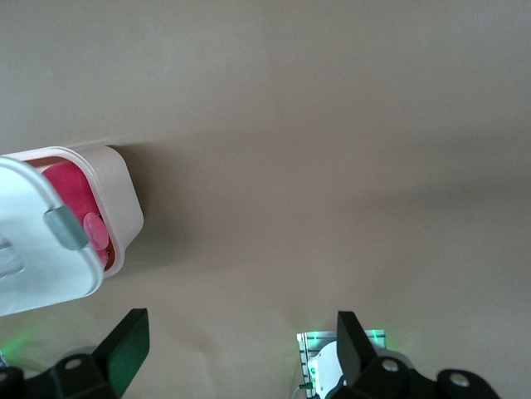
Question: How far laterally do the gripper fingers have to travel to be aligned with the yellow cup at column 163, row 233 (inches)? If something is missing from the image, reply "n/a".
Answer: n/a

